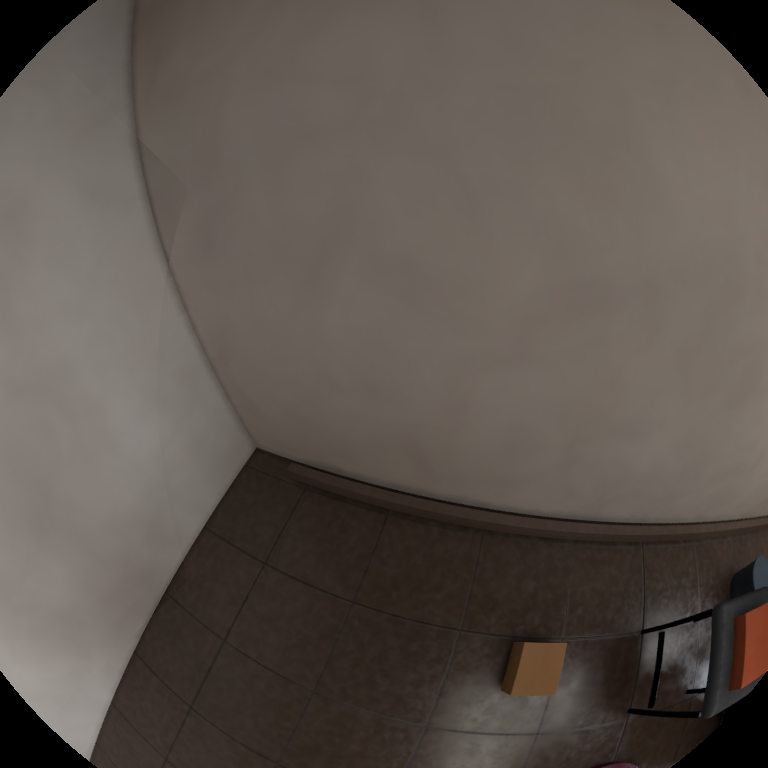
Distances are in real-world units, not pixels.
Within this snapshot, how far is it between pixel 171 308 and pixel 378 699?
1747 millimetres

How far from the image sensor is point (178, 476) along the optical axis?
3.479ft

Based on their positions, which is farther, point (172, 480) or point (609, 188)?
point (172, 480)

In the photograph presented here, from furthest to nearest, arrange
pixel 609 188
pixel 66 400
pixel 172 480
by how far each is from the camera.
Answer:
pixel 172 480 → pixel 66 400 → pixel 609 188

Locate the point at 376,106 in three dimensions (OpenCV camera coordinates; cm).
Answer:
(-1.5, -56.7, 39.6)

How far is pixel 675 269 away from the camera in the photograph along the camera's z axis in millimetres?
372

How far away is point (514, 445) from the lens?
2.939 feet

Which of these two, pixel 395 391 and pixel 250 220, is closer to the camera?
pixel 250 220

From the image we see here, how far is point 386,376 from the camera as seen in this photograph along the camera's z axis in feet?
2.897

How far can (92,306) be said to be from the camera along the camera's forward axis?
1.953 ft

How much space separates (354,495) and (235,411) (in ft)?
2.522

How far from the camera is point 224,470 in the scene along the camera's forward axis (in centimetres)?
136.2

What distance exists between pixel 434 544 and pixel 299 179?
54.80 inches

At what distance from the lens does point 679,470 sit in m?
0.682

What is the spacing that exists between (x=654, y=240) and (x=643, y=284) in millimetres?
108

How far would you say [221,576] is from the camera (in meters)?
1.005

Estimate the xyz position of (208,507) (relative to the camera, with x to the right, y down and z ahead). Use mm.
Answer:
(-936, 659, 1246)

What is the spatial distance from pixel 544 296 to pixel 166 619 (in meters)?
1.966

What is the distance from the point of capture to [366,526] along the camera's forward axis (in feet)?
3.996

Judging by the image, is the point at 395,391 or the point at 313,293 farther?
the point at 395,391

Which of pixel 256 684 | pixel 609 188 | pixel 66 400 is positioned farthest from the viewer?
pixel 256 684

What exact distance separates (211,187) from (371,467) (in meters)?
1.262

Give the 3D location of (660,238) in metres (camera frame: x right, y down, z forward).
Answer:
(0.589, -0.310, 0.354)
